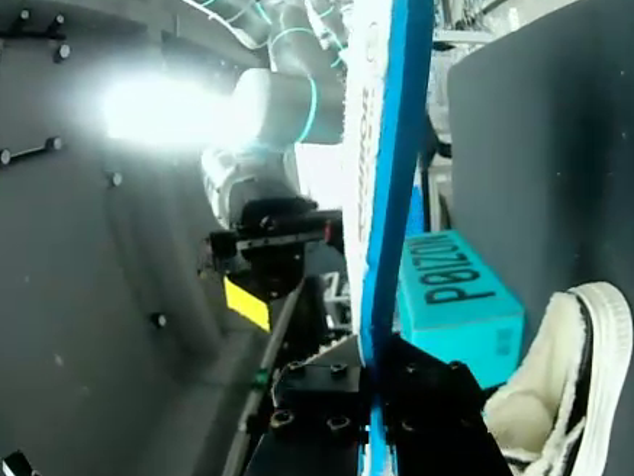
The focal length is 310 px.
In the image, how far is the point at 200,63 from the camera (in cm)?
321.7

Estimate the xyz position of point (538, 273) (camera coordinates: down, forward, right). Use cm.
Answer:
(4.5, 28.7, 25.5)

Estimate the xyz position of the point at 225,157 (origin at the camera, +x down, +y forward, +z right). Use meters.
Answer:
(-0.093, 0.346, -0.111)

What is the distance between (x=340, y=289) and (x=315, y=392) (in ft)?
14.31

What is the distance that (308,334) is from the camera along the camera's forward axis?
4.36m

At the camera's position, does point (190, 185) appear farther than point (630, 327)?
Yes

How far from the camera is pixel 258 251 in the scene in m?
0.27

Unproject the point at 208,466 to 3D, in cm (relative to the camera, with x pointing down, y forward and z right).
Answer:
(211.4, 216.6, -114.5)

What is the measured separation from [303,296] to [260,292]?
4.54 m

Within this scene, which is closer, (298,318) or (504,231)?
(504,231)

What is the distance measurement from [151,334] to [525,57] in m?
3.31

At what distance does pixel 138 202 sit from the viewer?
2638 mm

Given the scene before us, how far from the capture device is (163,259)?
296.0 centimetres

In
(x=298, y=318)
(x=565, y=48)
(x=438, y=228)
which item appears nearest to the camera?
(x=565, y=48)

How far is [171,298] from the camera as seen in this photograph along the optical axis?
3024 mm

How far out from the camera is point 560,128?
0.672 feet

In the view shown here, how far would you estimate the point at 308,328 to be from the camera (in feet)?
14.62

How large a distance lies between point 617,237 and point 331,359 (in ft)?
0.74

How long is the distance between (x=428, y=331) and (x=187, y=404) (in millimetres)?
3229

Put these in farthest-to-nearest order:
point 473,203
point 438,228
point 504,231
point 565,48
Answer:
point 438,228 → point 473,203 → point 504,231 → point 565,48

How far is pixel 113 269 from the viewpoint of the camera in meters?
2.33

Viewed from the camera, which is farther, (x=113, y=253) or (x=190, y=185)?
(x=190, y=185)

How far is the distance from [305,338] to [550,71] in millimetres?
4426
